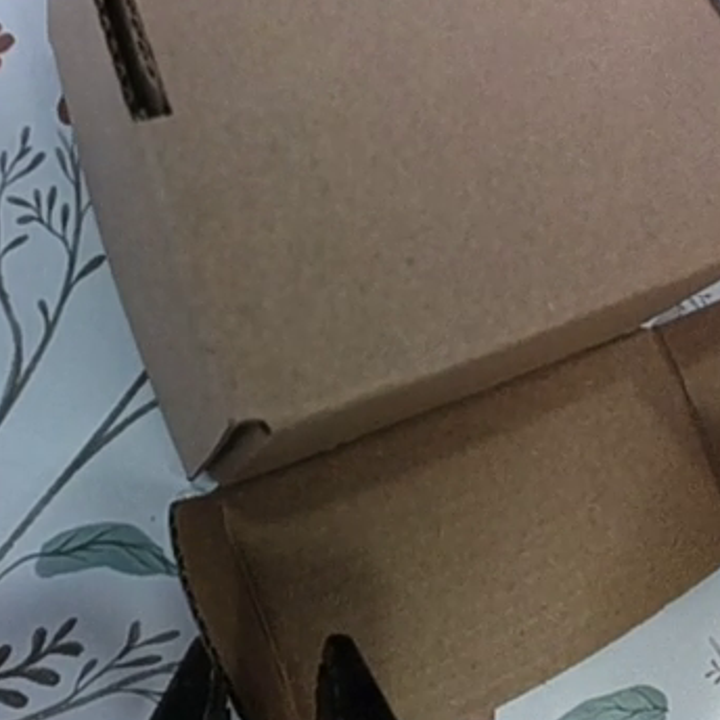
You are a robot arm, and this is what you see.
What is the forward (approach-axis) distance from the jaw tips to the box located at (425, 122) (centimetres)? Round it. 2 centimetres or so.
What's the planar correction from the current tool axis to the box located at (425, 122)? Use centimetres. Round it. The gripper should go 2 centimetres right and 7 centimetres up.
